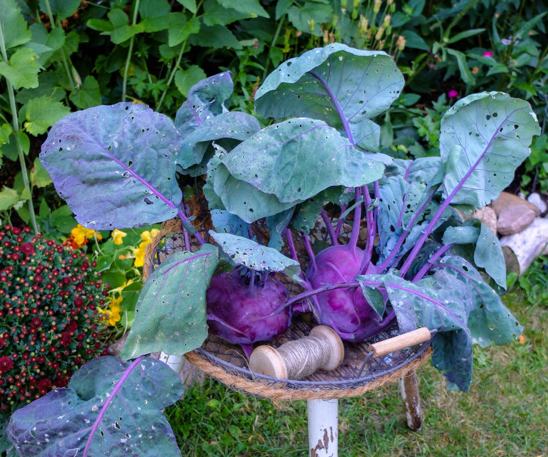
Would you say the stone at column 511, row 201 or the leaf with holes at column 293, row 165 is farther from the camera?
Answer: The stone.
